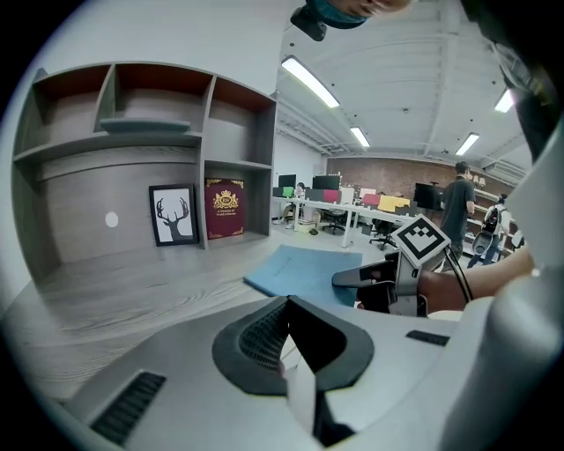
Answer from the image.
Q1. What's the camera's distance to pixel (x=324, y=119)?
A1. Pixel (x=324, y=119) sits about 279.9 centimetres away.

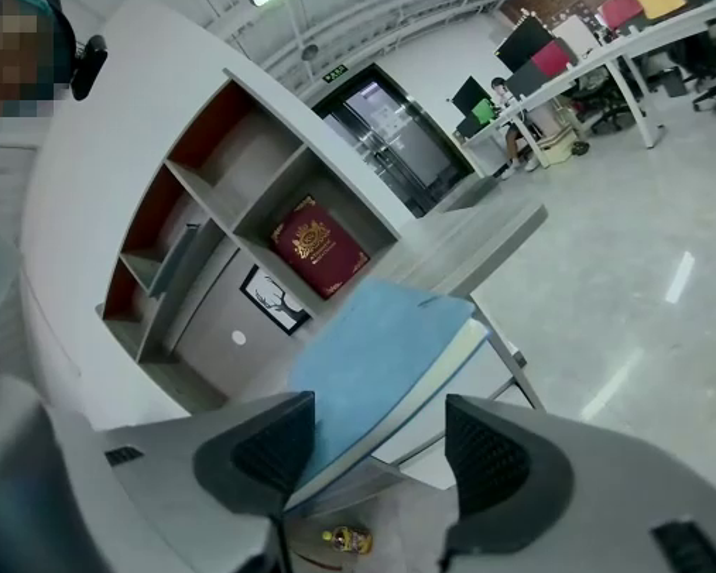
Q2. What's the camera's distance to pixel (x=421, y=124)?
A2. Pixel (x=421, y=124) sits about 284.0 centimetres away.

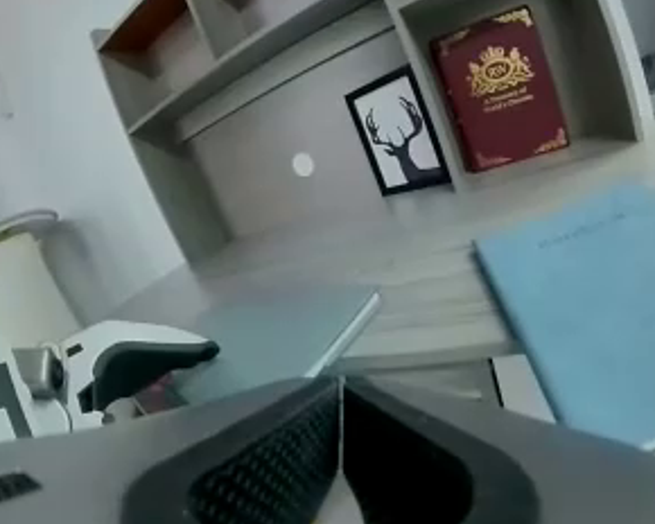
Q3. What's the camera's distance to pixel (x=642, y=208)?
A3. Pixel (x=642, y=208) sits about 18.8 centimetres away.

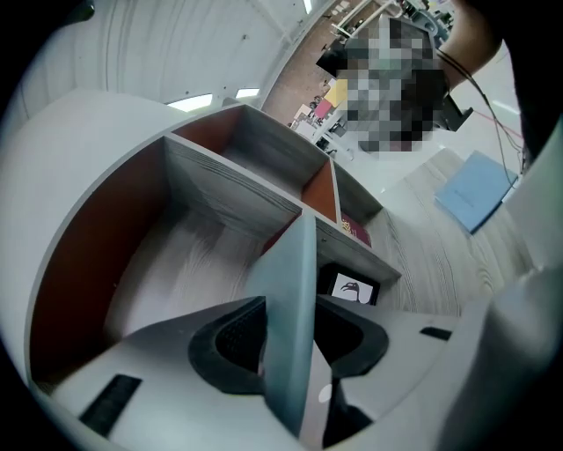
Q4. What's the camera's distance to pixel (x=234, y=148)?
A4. Pixel (x=234, y=148) sits about 35.0 centimetres away.

